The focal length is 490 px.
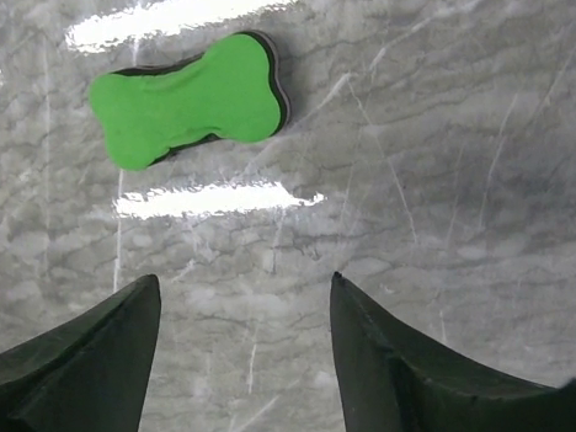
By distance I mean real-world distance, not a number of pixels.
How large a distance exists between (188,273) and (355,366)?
13.2 centimetres

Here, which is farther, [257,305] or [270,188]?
[257,305]

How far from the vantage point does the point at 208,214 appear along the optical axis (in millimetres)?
210

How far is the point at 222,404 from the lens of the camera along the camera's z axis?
0.249 meters

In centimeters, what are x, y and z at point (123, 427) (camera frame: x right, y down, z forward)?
(-3.9, 5.0, 11.0)

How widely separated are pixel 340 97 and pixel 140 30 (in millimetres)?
82

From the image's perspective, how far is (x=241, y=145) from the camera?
0.194m

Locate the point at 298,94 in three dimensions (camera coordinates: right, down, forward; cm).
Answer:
(0.4, -4.5, 18.2)

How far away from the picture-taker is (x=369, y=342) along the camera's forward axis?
94 mm

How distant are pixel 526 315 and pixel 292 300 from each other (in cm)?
9.4

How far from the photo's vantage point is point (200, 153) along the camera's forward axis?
200mm

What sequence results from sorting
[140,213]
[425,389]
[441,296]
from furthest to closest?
[140,213] > [441,296] > [425,389]

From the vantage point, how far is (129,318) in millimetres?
114

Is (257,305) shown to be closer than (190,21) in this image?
No

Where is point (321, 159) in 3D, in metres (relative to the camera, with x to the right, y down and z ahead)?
(0.013, -0.022, 0.189)

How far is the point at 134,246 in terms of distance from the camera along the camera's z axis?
0.740 ft

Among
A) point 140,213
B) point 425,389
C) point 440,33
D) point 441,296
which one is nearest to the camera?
point 425,389

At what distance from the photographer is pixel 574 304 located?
0.610ft

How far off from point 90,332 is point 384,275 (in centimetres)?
13.1

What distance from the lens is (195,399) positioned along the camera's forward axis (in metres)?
0.252

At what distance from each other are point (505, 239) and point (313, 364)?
10.1 cm

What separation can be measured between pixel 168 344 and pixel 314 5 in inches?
6.75

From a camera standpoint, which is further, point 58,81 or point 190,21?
point 58,81
